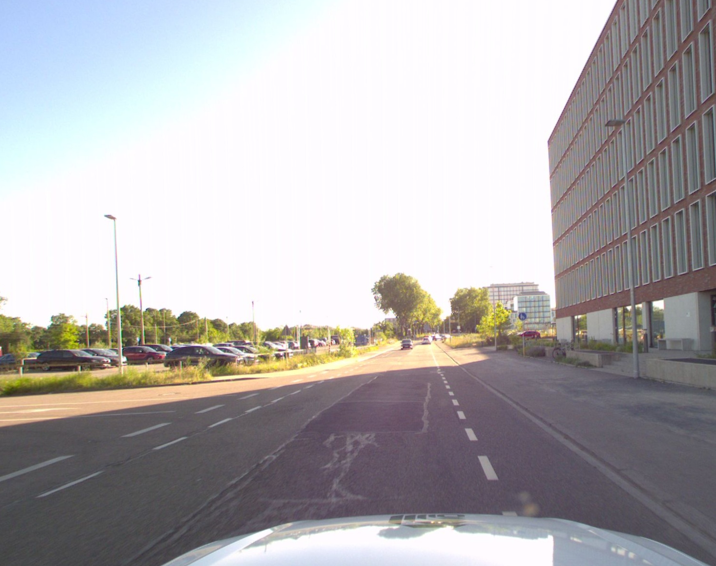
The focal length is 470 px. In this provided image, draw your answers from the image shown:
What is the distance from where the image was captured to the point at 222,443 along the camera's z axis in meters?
7.64

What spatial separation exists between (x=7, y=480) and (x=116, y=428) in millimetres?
4318

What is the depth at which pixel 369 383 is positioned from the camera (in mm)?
17174

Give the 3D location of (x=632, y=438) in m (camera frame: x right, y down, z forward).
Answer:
(3.99, 2.20, 6.07)

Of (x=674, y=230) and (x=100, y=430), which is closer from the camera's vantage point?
(x=100, y=430)

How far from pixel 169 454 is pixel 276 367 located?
22472 millimetres

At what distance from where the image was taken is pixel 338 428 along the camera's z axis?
8.01 m

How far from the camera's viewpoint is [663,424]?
695cm

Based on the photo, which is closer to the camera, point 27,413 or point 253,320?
point 27,413

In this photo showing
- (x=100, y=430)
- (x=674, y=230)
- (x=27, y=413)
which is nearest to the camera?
(x=100, y=430)

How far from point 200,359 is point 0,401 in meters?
8.59

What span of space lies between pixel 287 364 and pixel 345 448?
2438 cm

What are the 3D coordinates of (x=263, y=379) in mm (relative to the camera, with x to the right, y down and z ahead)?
(-4739, 5010, 24563)

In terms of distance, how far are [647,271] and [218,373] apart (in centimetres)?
2477

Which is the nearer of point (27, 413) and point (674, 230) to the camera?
point (27, 413)

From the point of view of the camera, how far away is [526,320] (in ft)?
106

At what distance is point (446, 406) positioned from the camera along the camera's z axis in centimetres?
1050

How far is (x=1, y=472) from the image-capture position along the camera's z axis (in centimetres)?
735

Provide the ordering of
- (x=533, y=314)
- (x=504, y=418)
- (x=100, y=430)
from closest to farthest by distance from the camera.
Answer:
1. (x=504, y=418)
2. (x=100, y=430)
3. (x=533, y=314)

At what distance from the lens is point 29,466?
7540 mm

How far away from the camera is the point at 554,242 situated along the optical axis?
151 feet

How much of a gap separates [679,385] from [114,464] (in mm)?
13463

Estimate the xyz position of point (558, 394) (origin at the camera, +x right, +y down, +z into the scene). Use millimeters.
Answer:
(5507, 2978, 11819)
